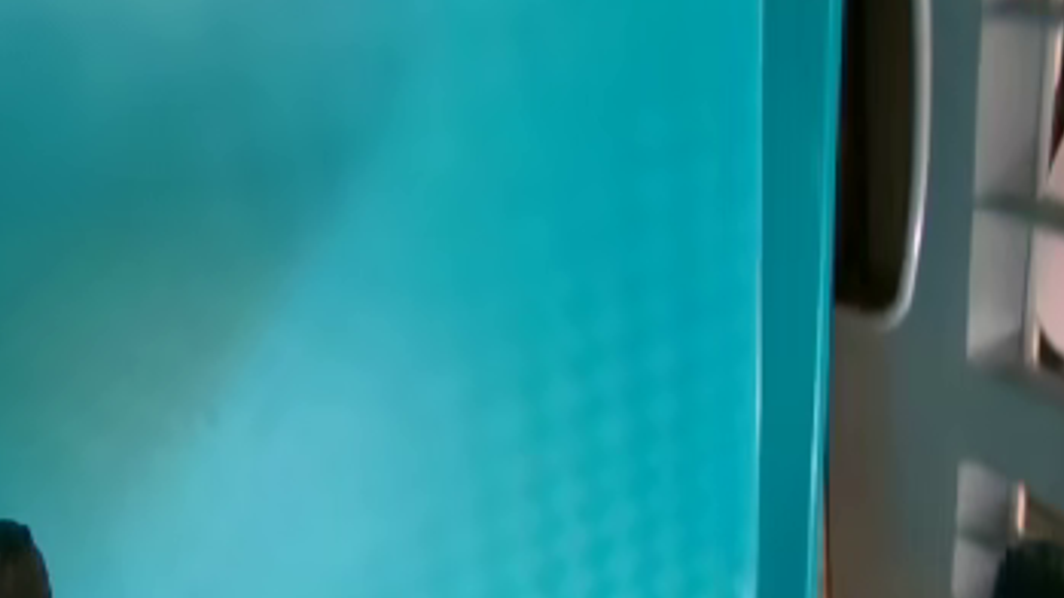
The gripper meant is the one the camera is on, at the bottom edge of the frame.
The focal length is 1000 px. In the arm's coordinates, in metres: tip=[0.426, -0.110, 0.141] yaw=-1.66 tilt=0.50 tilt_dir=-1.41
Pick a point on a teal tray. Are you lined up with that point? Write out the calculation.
Teal tray: pixel (190, 38)
Where the gripper would land: (207, 182)
Error right in the picture ~ -0.001 m
Error up in the picture ~ 0.031 m
Picture right, in the arm's axes = (cos(yaw), sin(yaw)) = (cos(-1.66), sin(-1.66)) = (-0.089, -0.996)
Picture up, in the arm's axes = (-sin(yaw), cos(yaw)) = (0.996, -0.089)
Move = error right * picture right + error up * picture up = -0.001 * (-0.089, -0.996) + 0.031 * (0.996, -0.089) = (0.031, -0.002) m
New position = tip + move = (0.426, -0.110) + (0.031, -0.002) = (0.457, -0.112) m
Distance to move = sqrt(0.031**2 + (-0.002)**2) = 0.031 m
Lined up (within 0.02 m)? 0.031 >= 0.02, so no
